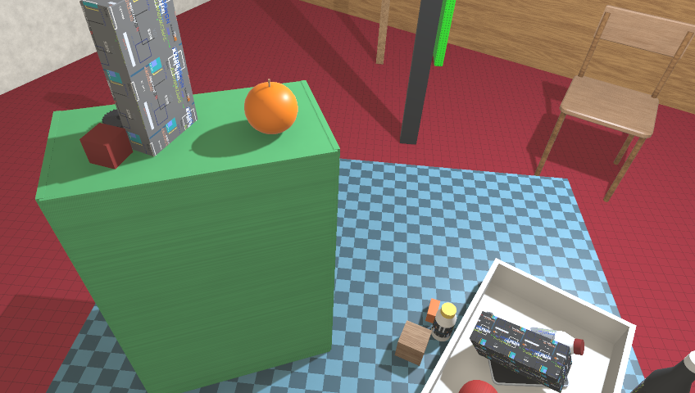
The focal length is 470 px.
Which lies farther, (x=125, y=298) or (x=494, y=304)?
(x=494, y=304)

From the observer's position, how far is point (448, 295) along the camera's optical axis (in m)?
1.072

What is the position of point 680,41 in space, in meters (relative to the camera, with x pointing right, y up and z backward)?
(1.629, 0.759, -2.290)

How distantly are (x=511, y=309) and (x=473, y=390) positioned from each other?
0.277 meters

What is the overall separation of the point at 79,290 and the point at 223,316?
1.579 meters

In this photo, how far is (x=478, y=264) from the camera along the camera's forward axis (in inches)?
45.01

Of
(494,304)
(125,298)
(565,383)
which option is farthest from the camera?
(494,304)

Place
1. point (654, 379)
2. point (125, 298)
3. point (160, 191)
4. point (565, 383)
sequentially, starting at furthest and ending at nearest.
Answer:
point (565, 383)
point (654, 379)
point (125, 298)
point (160, 191)

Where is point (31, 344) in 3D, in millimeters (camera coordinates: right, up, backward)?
(-1230, -576, -1823)

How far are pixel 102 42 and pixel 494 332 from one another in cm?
78.7

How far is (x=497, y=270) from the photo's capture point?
106.6cm

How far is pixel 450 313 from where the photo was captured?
3.058 feet

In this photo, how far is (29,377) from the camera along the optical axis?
1729mm

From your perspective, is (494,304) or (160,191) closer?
(160,191)

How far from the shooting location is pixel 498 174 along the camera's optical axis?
139.0 cm

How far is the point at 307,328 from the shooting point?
2.862 ft

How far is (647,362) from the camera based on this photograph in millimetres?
1886

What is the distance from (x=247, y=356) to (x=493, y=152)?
2306 millimetres

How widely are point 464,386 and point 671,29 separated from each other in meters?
2.291

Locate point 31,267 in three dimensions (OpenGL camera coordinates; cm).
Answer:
(-140.5, -31.5, -208.3)

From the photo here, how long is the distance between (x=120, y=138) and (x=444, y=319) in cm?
68.3

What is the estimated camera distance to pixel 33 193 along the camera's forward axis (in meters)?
2.412
